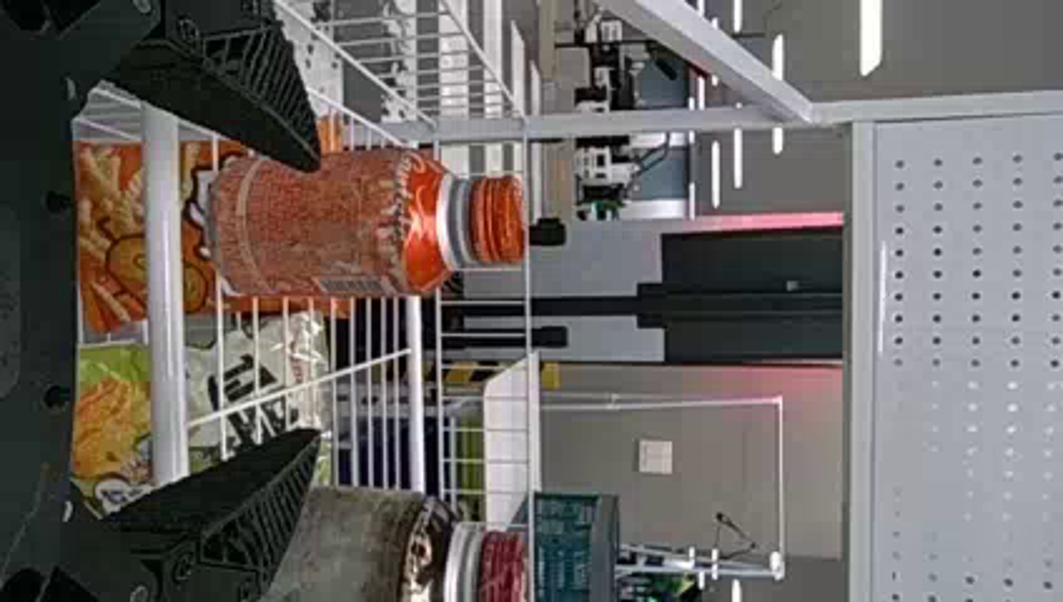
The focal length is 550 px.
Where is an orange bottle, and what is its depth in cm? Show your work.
Pixel: (367, 229)
Endpoints: (209, 221), (522, 221)
Apparent size = 522 − 209 = 313 px
Physical size ≈ 13.1 cm
Depth = focal length × physical size / apparent size = 550 × 13.1 / 313 = 23.0 cm
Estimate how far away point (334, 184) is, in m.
0.218
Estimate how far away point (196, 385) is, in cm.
42.5
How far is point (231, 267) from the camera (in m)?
0.229
